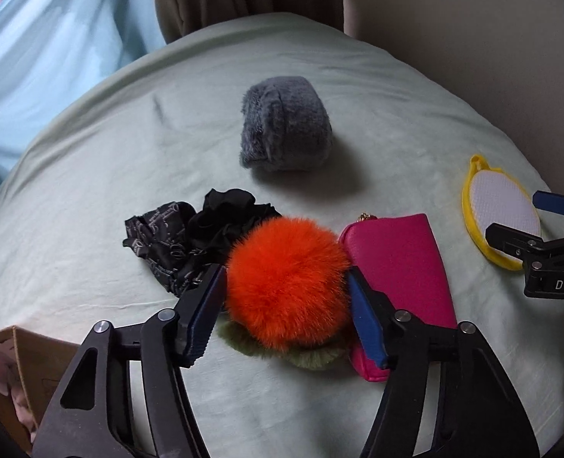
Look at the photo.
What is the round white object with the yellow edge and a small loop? It looks like a scrubbing sponge with a white mesh face.
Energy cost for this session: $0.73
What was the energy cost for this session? The energy cost for this session was $0.73.
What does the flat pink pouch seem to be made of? It seems to be made of leather or imitation leather.
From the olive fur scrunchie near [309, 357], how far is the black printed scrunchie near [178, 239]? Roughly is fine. 109mm
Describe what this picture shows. Black gripper fingers reach around a fluffy orange pompom on a pale cloth, with a pink pouch, dark scrunchies, a grey fuzzy item and a yellow-edged sponge nearby.
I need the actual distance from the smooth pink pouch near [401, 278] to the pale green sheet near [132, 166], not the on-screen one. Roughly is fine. 289mm
